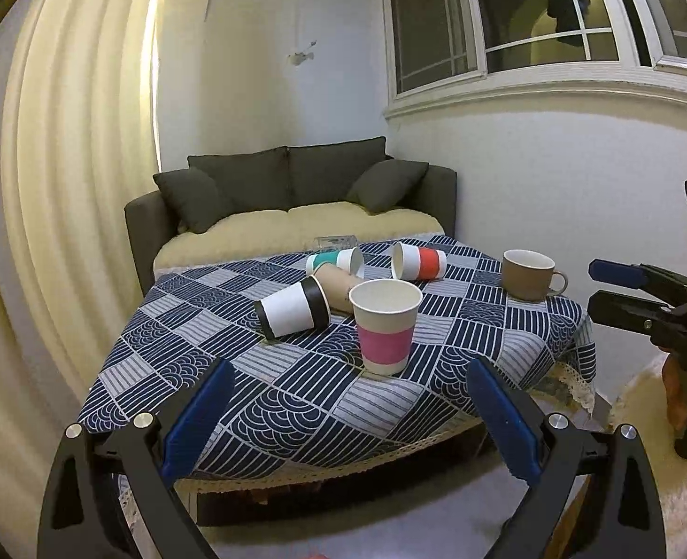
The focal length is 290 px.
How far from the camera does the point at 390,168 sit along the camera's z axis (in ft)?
3.962

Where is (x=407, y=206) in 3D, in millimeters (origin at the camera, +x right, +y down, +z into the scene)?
(293, -338, 1289)

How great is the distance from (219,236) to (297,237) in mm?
290

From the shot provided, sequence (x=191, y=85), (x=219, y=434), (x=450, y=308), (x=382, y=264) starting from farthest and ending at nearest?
(x=191, y=85)
(x=382, y=264)
(x=450, y=308)
(x=219, y=434)

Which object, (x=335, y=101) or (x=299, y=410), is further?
(x=335, y=101)

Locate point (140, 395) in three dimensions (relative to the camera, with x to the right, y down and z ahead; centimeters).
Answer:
(-24.7, 13.9, 26.8)

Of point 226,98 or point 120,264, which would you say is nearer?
point 120,264

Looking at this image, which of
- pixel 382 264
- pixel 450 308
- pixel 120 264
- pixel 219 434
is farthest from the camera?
pixel 120 264

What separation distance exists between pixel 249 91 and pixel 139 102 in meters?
0.668

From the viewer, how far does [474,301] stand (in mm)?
449

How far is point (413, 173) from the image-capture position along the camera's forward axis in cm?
114.8

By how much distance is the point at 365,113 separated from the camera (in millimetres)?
1515

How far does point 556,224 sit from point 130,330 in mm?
1074

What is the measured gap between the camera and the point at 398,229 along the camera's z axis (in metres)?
1.054

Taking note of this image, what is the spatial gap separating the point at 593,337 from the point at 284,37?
6.201ft

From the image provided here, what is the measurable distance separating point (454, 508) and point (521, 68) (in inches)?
49.20

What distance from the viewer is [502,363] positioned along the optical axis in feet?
1.054

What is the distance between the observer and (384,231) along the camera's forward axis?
103.6 cm

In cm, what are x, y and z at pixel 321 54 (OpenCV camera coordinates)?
(-13.6, -130.0, 130.7)

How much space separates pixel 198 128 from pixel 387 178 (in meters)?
1.091

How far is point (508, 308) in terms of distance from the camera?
16.30 inches

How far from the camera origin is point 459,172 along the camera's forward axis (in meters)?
1.075

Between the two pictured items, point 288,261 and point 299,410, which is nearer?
point 299,410
